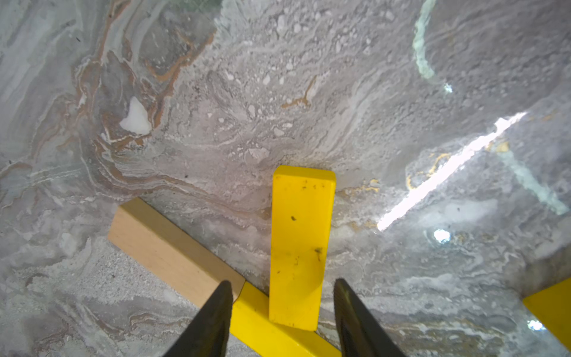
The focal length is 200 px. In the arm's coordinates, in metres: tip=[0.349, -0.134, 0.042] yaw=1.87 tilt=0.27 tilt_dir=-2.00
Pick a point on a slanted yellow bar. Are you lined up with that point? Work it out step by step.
Slanted yellow bar: at (301, 241)
Going straight down, the gripper lands at: (288, 267)
Gap right in the image ≈ 0.006 m
Gap up in the image ≈ 0.016 m
Image right, in the arm's axes = (cos(yaw), sin(yaw)) = (cos(1.87), sin(1.87)) = (-0.295, 0.956)
Image up, in the arm's axes = (-sin(yaw), cos(yaw)) = (-0.956, -0.295)
Move = gap right · image right + gap up · image up = 0.006 · (-0.295, 0.956) + 0.016 · (-0.956, -0.295) = (-0.017, 0.001) m
Goal = tip + move = (0.349, -0.134) + (-0.017, 0.001) = (0.332, -0.133) m
Distance to move = √((-0.017)² + 0.001²) = 0.017 m
Lined up (within 0.02 m)? 0.017 < 0.02, so yes
